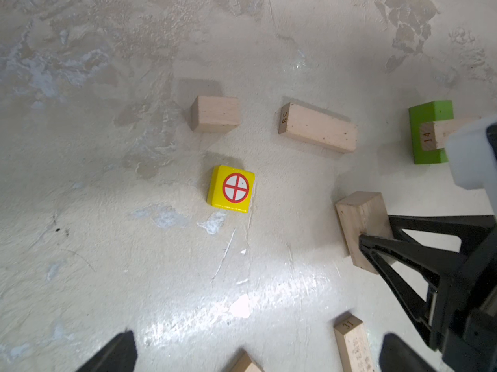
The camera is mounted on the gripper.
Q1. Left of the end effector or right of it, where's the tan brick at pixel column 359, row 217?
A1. Right.

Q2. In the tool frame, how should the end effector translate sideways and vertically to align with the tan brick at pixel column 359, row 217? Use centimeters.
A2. Right by 8.8 centimeters / down by 4.5 centimeters.

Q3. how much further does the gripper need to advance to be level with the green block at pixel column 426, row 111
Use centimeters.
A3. 21.3 centimeters.

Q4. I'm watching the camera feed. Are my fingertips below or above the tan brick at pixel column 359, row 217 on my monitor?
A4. Below.

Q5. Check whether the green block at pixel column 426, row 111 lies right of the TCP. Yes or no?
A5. Yes.

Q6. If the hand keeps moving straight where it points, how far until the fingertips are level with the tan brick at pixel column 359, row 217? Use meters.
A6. 0.120 meters.

